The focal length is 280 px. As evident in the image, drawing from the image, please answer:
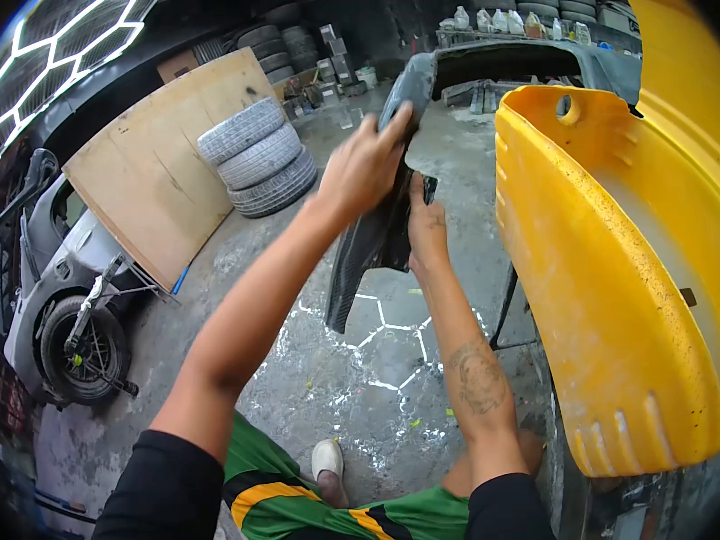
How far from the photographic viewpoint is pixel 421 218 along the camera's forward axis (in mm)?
343

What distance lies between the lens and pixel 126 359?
4.219ft

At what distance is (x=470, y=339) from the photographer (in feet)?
1.005

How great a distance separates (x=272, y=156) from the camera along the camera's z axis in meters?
1.555

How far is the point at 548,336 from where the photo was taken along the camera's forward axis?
23.3cm

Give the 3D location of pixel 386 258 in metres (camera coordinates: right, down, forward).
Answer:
(0.037, -0.017, 0.396)

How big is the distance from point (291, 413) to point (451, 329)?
81.5cm

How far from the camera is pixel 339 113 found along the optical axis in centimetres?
363.8

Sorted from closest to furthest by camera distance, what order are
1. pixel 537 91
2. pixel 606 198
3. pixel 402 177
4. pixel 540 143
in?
1. pixel 606 198
2. pixel 540 143
3. pixel 537 91
4. pixel 402 177

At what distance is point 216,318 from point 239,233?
1.867 meters

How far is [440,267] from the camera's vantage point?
0.329 meters

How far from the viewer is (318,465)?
706 millimetres

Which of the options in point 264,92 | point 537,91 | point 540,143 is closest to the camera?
point 540,143

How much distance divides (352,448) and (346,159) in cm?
83.0

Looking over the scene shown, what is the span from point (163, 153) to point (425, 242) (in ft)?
6.827

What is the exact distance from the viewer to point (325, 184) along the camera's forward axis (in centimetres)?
31.2

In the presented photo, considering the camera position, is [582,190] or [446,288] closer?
[582,190]

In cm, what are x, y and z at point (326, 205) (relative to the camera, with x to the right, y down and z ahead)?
(-3.8, -7.2, 29.9)

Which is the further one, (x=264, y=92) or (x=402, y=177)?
(x=264, y=92)

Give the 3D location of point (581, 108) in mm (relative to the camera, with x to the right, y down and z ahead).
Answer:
(291, -216, 227)

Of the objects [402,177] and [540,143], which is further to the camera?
[402,177]

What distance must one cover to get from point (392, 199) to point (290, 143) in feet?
5.149

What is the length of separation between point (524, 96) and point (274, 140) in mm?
1646
